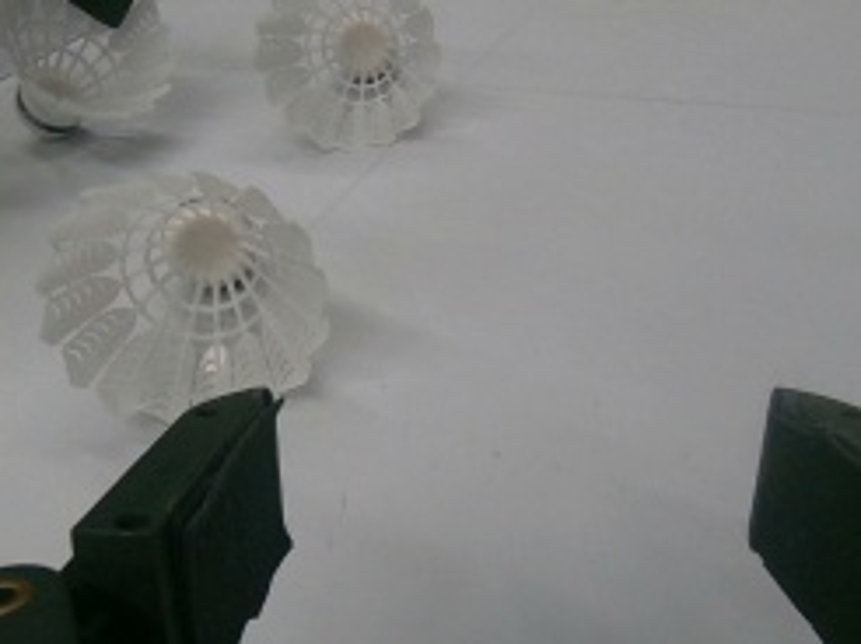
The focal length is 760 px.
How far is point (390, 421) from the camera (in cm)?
18.3
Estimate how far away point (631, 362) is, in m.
0.185
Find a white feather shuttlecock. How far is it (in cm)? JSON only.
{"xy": [183, 281], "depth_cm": 18.4}
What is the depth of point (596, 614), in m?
0.141
